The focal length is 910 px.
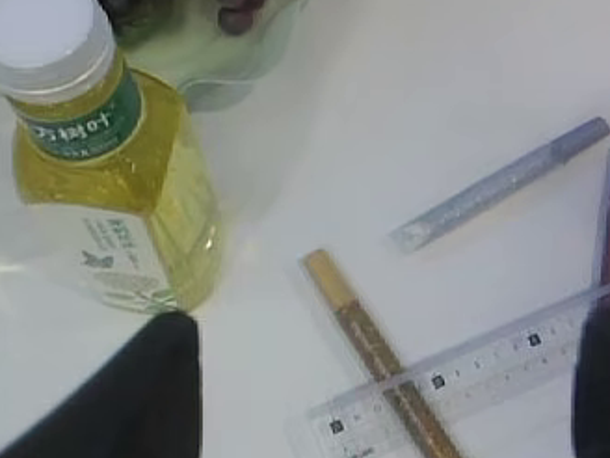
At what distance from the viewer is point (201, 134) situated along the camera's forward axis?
1.642 feet

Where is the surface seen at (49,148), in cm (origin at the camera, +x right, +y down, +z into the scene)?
(-8.9, -2.9, 32.6)

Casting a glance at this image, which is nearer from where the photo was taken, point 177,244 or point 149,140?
point 149,140

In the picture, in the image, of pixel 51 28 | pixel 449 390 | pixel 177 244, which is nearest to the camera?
pixel 51 28

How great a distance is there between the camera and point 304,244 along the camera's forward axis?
472mm

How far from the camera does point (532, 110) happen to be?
1.618 feet

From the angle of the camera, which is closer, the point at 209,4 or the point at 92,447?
the point at 92,447

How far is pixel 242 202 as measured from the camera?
483mm

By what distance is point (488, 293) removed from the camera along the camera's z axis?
455 mm

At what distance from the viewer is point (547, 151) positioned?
473 mm

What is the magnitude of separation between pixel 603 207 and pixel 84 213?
0.869 feet

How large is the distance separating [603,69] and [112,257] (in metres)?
0.289

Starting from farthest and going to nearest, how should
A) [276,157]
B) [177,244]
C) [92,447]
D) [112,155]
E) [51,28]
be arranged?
1. [276,157]
2. [177,244]
3. [112,155]
4. [51,28]
5. [92,447]

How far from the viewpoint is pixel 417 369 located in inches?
17.33

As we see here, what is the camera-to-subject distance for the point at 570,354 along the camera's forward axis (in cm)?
44.0

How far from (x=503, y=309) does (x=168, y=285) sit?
162mm

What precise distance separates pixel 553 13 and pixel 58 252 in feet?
0.996

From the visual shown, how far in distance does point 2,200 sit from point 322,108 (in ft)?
0.570

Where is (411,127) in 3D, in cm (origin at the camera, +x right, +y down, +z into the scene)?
(5.8, -5.5, 49.4)

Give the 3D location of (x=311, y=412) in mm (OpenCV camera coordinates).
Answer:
(4, 84, 439)

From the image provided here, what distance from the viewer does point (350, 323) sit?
17.62 inches

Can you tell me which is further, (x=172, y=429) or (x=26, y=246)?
(x=26, y=246)

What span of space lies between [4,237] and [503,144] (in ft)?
0.865
